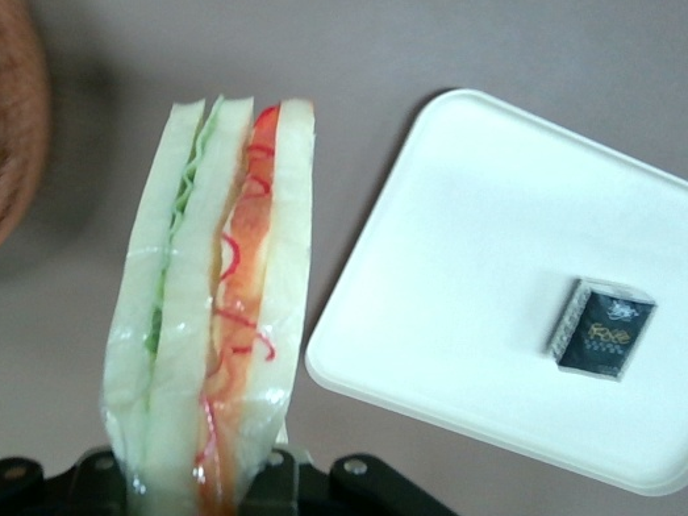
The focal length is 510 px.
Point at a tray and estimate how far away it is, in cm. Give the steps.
Location: (465, 277)
Edge pixels: (488, 441), (589, 141)
Span in pixels = √((589 − 488)² + (441 − 141)²) = 317 px
Real span ≈ 27.1 cm
Distance from the camera = focal length × real span / span in pixels = 510 × 27.1 / 317 = 43.6 cm
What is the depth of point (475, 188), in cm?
38.9
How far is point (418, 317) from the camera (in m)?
0.419
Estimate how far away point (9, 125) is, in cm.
36.1
